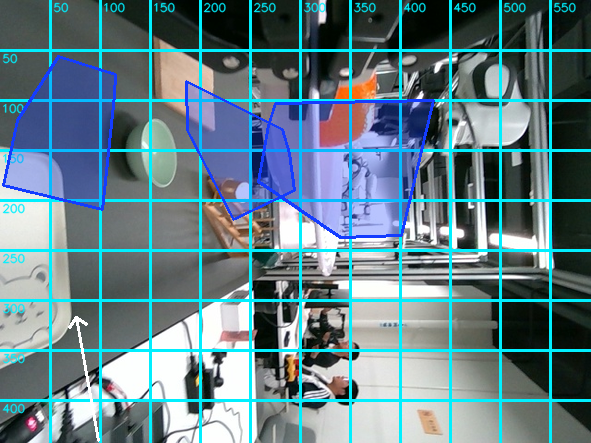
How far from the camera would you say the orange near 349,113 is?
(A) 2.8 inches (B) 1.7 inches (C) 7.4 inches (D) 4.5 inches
C
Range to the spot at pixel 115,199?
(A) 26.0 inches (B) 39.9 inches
A
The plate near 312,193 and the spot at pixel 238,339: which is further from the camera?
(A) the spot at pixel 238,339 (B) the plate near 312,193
A
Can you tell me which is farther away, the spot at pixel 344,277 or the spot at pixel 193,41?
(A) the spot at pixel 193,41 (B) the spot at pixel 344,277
B
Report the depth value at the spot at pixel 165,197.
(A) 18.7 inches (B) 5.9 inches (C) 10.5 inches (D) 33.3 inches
D
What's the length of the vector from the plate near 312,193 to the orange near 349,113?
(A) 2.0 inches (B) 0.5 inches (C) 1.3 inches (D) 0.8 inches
A
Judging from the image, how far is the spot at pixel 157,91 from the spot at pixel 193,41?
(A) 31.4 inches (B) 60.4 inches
A
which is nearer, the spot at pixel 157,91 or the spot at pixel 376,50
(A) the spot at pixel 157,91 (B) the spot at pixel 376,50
B
